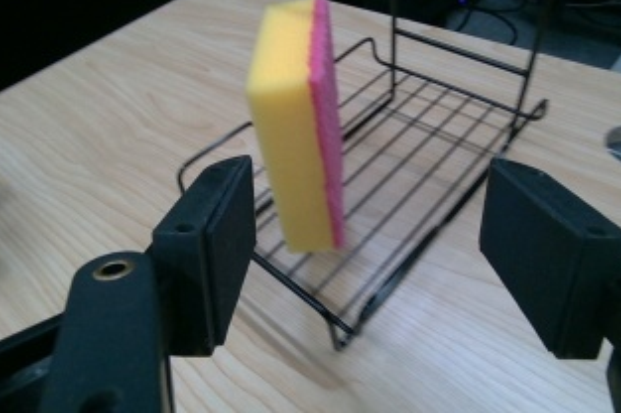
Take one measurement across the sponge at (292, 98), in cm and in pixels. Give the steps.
True size ≈ 11.8 cm
Edges: (284, 2), (305, 252)
Size in the image = √((305 - 284)² + (252 - 2)²) = 251 px
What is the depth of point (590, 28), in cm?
160.0
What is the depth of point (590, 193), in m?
0.28
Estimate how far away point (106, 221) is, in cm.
31.3
